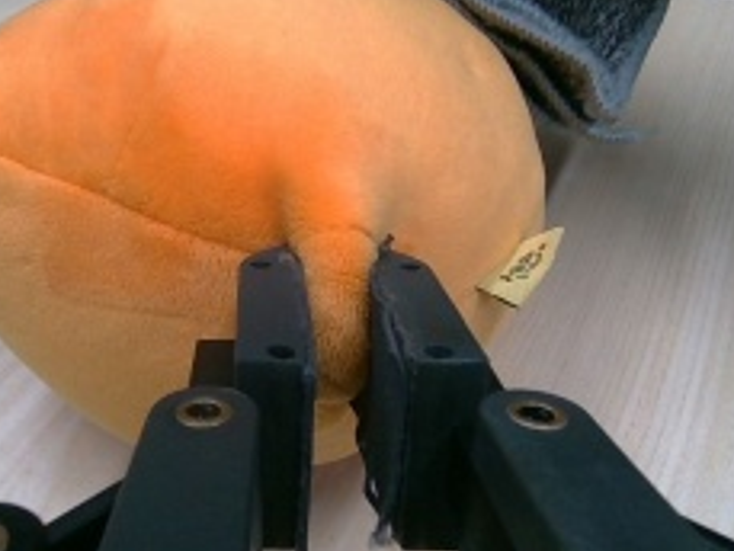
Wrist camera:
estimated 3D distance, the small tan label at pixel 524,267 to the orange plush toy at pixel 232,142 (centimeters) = 6.4
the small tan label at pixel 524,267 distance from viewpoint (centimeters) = 13.6
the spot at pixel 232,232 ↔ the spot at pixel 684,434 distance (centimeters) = 14.0
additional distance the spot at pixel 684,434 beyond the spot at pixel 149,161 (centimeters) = 8.9
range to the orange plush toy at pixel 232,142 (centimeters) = 9.8
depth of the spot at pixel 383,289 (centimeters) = 9.1
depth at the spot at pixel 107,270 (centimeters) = 10.3
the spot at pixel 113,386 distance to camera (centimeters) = 11.5
